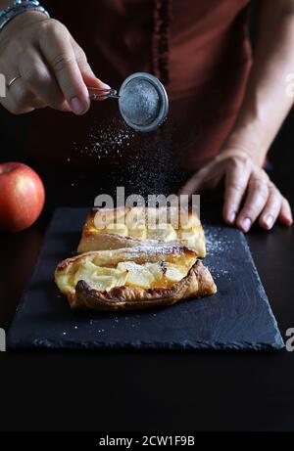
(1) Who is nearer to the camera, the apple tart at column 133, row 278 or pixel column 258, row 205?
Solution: apple tart at column 133, row 278
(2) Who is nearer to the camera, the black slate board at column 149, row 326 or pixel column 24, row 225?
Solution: black slate board at column 149, row 326
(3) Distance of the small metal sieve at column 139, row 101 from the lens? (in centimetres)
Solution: 94.2
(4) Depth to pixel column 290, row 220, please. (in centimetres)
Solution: 111.9
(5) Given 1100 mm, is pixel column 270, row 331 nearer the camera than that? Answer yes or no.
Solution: yes
